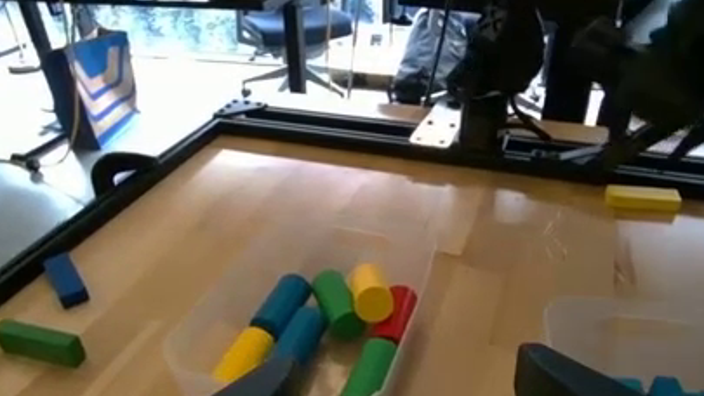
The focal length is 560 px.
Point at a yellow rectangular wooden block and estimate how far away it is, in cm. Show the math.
Location: (624, 198)
Opposite edges: (605, 196), (680, 200)
Size in the image = sqrt((680 - 605)^2 + (200 - 196)^2) = 75 px
Actual size ≈ 7.7 cm
Distance = focal length * actual size / size in the image = 560 * 7.7 / 75 = 57.5 cm
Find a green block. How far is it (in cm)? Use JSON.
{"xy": [49, 346], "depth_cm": 44.6}
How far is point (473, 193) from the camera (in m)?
0.659
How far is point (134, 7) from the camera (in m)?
2.075
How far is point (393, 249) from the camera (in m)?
0.566
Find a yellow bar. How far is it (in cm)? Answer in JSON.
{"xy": [374, 303], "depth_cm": 42.9}
